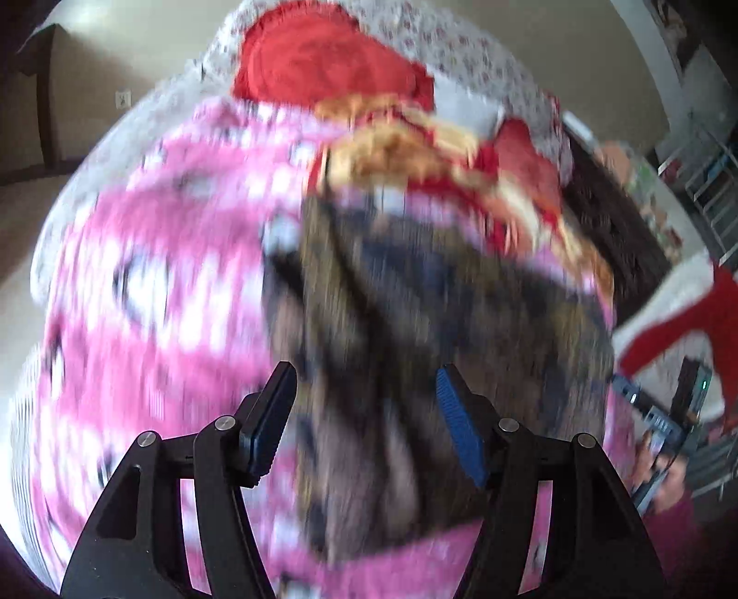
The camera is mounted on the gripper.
Can you tell how far the pink printed blanket at x=151, y=295 is from the camera?
=> Approximately 16.4 cm.
i need the depth for the spot at x=403, y=350
=> Approximately 19.8 cm.
I need to know if the spot at x=523, y=441 is closer than 3 cm to the camera. Reply YES or NO.
=> NO.
What's the range from the camera to the spot at x=398, y=500?
=> Approximately 16.1 cm.
Give me the range from the camera to the spot at x=346, y=294.
=> Approximately 19.2 cm.
